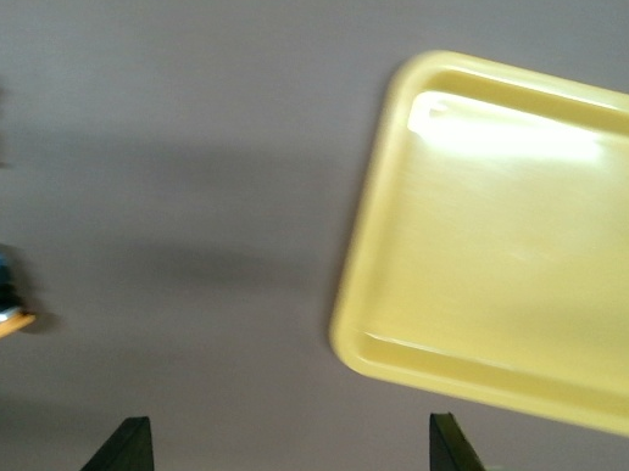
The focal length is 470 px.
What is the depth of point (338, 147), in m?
0.383
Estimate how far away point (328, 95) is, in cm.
37.5
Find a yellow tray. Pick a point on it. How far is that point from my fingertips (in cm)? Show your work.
Where the fingertips would meet: pixel (291, 422), depth ≈ 16.4 cm
Yellow tray: pixel (527, 273), depth ≈ 40.1 cm
Forward = object depth − fingertip depth = 40.1 − 16.4 = 23.7 cm
Right of the fingertips ≈ 18.5 cm
Down from the fingertips ≈ -4.1 cm
Distance = √(forward² + right² + down²) = √(23.7² + 18.5² + (-4.1)²) = 30.3 cm
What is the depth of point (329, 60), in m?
0.369
